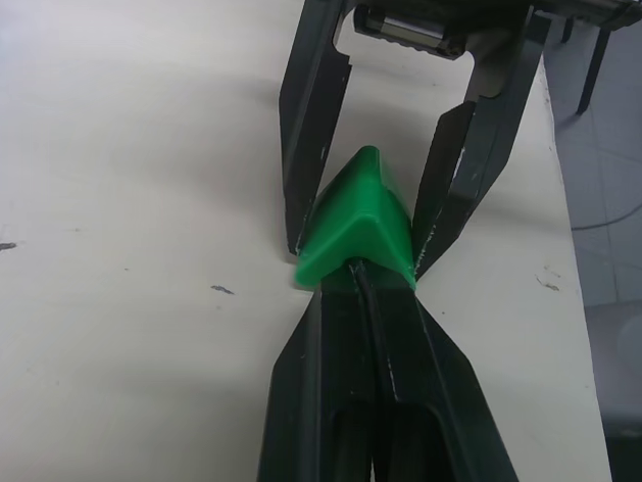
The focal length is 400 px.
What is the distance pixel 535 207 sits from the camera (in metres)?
0.139

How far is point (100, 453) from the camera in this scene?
8.5 centimetres

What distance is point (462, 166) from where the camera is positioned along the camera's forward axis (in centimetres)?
9.7

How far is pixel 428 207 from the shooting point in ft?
0.346

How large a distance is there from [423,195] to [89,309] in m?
0.094

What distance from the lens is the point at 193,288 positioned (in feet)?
0.354

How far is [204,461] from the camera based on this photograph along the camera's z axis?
8.6 centimetres

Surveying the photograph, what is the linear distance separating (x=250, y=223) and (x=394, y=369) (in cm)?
7.3

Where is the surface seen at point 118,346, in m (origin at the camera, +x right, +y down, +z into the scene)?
(-0.049, 0.026, 0.098)

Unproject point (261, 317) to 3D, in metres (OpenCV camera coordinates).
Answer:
(-0.015, 0.020, 0.105)

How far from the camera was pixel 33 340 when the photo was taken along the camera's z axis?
9.7 cm

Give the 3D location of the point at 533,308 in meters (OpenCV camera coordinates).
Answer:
(0.062, 0.020, 0.116)

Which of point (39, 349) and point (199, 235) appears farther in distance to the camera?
point (199, 235)

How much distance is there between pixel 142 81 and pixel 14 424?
12.3 cm

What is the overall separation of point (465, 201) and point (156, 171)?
95mm

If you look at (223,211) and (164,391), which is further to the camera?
(223,211)

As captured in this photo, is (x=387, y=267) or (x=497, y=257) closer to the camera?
(x=387, y=267)

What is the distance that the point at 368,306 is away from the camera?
7.7 cm

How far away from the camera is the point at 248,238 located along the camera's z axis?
0.389ft

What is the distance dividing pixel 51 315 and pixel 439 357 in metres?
0.094

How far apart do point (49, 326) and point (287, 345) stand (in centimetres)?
6.6
